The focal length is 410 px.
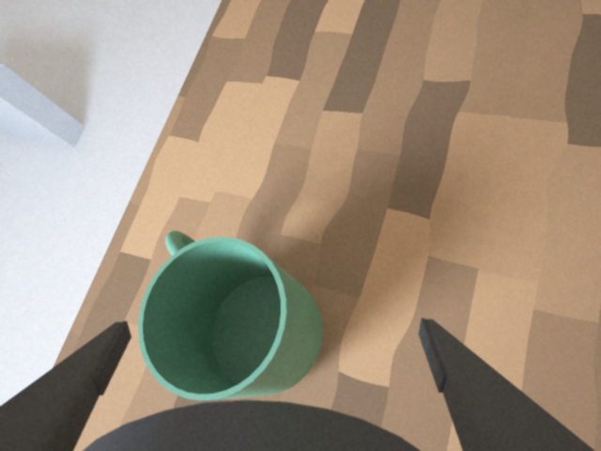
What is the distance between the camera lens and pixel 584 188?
0.29 meters

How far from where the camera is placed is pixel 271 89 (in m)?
0.40

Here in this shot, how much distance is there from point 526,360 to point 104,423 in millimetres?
315

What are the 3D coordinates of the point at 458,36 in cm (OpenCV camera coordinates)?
(14.1, -16.8, 36.5)

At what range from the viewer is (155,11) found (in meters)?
1.83

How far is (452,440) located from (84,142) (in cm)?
176.4

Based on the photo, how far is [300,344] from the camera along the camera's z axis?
25.1 centimetres

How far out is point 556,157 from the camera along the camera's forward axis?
1.005 ft

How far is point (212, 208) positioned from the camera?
0.37 m

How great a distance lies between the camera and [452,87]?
0.35 m

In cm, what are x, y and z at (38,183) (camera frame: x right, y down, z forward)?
(-104.5, -16.7, 164.2)

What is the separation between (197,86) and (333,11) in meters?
0.16

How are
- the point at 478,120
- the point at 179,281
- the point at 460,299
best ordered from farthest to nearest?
the point at 478,120 > the point at 460,299 > the point at 179,281

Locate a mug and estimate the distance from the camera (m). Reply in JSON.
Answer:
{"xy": [226, 321], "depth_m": 0.324}

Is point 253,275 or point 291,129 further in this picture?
point 291,129

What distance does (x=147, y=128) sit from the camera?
159.3cm

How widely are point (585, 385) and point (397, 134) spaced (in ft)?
0.72

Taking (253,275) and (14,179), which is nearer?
(253,275)
